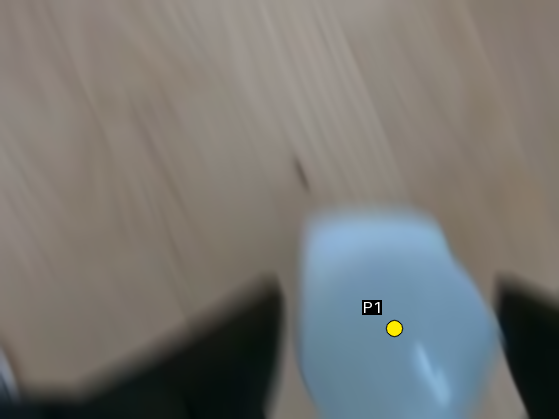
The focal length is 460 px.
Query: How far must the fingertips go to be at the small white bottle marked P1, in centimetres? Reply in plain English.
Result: Straight-line range from the fingertips to the small white bottle marked P1: 2.5 cm.
